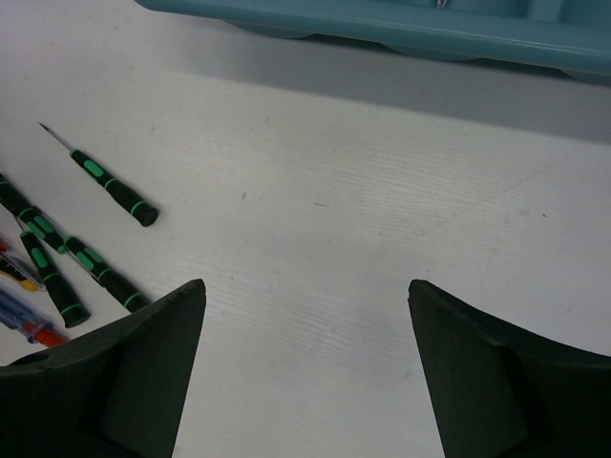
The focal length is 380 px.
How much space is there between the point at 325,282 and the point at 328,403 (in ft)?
0.31

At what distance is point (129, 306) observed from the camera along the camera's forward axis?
1.002 ft

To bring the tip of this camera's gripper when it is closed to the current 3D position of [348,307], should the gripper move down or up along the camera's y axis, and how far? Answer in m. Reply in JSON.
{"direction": "down", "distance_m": 0.035}

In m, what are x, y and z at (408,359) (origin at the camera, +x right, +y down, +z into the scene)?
(0.074, 0.096, 0.281)

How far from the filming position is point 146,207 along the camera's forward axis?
1.004 feet

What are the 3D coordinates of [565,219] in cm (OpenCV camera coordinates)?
(18.1, -0.8, 26.3)

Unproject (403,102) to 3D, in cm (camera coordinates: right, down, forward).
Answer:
(7.1, -9.8, 28.3)

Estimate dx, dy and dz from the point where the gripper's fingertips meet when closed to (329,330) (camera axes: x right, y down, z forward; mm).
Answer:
(17, 54, 143)

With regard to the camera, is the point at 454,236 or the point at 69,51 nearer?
the point at 454,236

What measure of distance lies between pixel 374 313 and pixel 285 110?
0.570ft

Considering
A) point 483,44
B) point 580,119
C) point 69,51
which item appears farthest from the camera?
point 69,51

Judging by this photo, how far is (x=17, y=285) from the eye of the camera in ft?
1.11

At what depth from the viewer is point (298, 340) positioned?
11.63 inches

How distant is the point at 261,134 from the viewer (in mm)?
302

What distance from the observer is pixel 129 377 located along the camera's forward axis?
0.287 feet

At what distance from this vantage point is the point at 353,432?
0.29 meters

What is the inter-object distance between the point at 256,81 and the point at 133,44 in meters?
0.12

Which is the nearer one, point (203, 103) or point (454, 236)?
point (454, 236)

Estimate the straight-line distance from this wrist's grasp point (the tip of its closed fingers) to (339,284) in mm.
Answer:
145

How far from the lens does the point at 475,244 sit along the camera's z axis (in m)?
0.27

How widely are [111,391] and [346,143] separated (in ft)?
0.80

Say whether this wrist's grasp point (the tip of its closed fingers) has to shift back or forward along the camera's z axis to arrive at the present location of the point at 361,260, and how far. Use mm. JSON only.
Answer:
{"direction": "forward", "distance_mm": 139}

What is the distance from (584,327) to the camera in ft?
0.85

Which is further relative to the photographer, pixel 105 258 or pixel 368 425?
pixel 105 258

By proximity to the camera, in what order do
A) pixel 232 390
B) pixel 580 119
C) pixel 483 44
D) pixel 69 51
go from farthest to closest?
pixel 69 51 > pixel 232 390 > pixel 580 119 > pixel 483 44

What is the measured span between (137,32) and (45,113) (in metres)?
0.11

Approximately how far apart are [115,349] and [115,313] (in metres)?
0.28
